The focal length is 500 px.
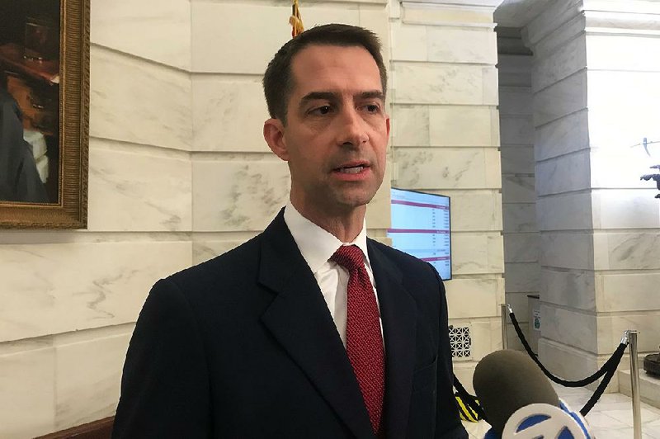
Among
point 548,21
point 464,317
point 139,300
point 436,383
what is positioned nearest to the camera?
point 436,383

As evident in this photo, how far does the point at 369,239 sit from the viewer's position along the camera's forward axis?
143 cm

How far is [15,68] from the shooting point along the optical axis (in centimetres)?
193

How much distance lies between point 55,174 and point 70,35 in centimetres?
58

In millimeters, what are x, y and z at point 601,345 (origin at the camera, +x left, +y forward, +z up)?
(-3149, 5844, -1462)

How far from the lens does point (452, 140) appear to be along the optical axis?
588 centimetres

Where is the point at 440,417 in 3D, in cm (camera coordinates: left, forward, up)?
(-30, 137, -54)

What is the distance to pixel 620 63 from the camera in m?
6.12

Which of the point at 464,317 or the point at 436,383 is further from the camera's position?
the point at 464,317

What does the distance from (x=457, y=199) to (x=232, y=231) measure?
12.4 feet

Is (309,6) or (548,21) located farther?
(548,21)

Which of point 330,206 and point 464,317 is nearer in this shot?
point 330,206

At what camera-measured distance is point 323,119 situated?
3.91 feet

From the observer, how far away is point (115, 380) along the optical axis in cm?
225

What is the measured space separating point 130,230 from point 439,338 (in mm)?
1574

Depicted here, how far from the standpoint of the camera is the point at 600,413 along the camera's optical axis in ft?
16.4

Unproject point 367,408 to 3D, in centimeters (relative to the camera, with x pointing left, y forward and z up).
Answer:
(-8, 109, -41)

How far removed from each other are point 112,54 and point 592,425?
5008mm

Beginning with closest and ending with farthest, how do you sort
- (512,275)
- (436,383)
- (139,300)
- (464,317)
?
1. (436,383)
2. (139,300)
3. (464,317)
4. (512,275)

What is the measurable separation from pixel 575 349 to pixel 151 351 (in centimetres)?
644

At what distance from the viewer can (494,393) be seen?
1.25 meters

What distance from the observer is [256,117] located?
2.67 metres

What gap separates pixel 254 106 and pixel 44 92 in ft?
3.27
